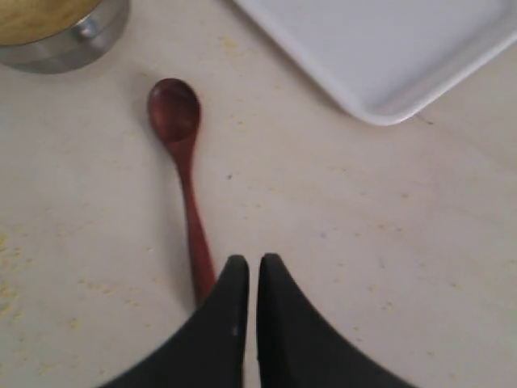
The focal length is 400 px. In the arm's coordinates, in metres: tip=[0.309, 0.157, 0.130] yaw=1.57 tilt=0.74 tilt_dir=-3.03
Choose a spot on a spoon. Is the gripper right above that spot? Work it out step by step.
Spoon: at (182, 154)
Spot straight below the gripper: (272, 310)
Offset right in the picture: about -0.064 m
Offset up in the picture: about 0.106 m
Picture right, in the arm's axes = (cos(yaw), sin(yaw)) = (cos(1.57), sin(1.57)) = (0.001, 1.000)
Picture up, in the arm's axes = (-sin(yaw), cos(yaw)) = (-1.000, 0.001)
Move = offset right * picture right + offset up * picture up = -0.064 * (0.001, 1.000) + 0.106 * (-1.000, 0.001) = (-0.106, -0.064) m
Target = tip + move = (0.309, 0.157) + (-0.106, -0.064) = (0.203, 0.093) m
Distance to move = sqrt((-0.106)^2 + (-0.064)^2) = 0.124 m
Lined up (within 0.02 m)? 0.124 >= 0.02, so no
